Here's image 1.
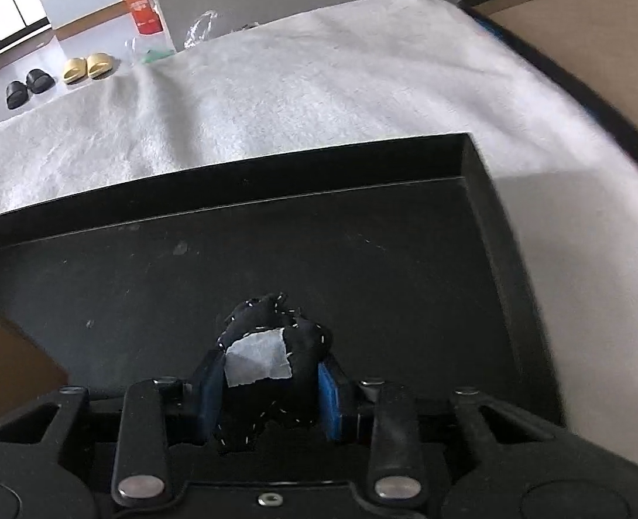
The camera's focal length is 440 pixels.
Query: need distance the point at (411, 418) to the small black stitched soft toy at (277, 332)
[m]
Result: Approx. 0.058 metres
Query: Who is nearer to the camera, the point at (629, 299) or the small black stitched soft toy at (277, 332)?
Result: The small black stitched soft toy at (277, 332)
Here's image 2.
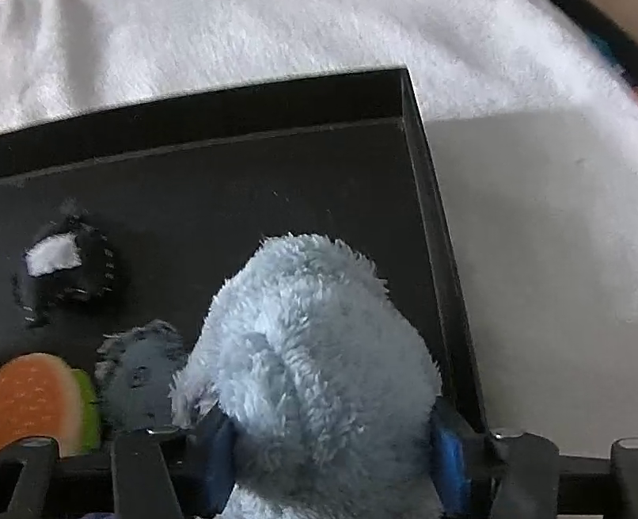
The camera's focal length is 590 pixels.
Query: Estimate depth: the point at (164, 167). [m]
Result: Approx. 0.308 metres
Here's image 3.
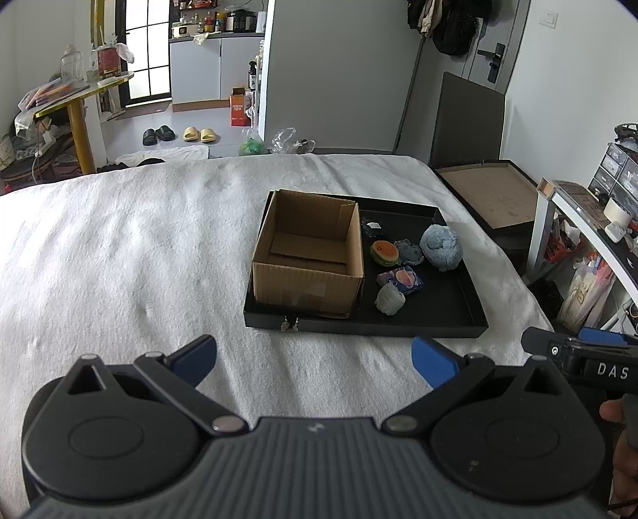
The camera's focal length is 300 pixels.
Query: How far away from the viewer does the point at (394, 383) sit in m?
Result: Approx. 0.400 metres
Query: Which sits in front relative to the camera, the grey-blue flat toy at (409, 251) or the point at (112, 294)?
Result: The point at (112, 294)
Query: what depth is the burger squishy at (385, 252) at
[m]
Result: Approx. 0.545 metres
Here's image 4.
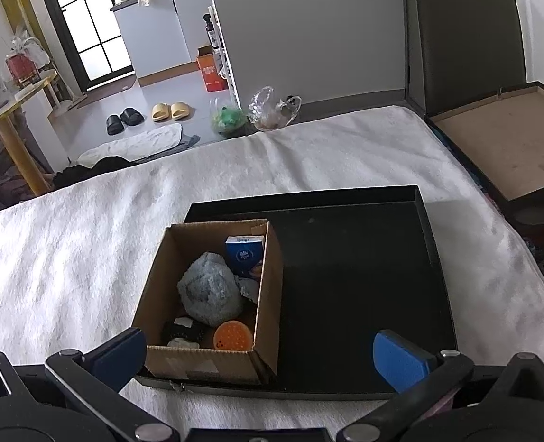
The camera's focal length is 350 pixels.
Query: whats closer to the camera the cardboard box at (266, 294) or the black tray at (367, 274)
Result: The cardboard box
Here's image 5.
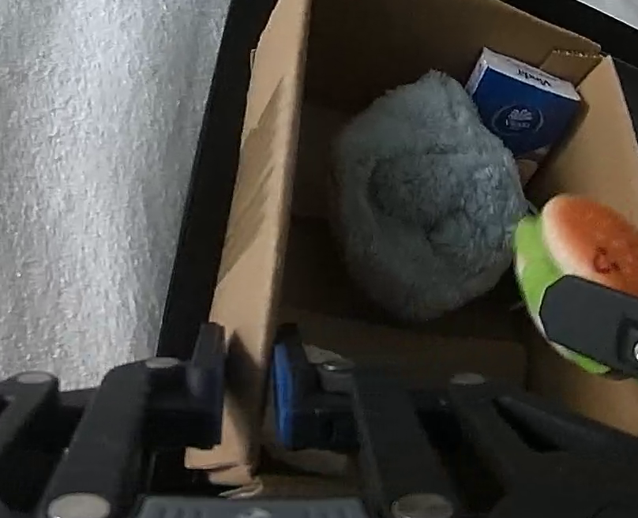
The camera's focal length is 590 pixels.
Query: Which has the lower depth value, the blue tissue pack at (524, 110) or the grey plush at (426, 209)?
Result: The grey plush
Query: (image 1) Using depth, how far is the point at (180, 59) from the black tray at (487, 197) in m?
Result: Approx. 0.408 metres
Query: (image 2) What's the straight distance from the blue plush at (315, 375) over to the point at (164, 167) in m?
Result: Approx. 0.222 metres
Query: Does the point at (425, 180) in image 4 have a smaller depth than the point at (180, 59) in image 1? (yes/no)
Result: No
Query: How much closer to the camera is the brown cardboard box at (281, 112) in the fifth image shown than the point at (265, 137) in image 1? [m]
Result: 0.167 metres
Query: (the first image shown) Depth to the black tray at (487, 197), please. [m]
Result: Approx. 0.231 metres
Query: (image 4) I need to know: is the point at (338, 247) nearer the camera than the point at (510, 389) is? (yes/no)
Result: No
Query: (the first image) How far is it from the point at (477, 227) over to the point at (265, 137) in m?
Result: Approx. 0.184 metres
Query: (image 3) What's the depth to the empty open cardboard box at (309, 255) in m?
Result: Approx. 0.535 metres
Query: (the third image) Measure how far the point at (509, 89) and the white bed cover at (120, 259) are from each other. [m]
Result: Approx. 1.503 metres
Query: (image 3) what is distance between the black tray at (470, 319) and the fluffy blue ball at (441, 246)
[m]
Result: Approx. 0.152 metres
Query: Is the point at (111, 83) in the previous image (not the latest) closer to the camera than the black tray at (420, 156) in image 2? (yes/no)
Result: No
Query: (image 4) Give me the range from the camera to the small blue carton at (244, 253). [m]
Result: Approx. 0.480 metres
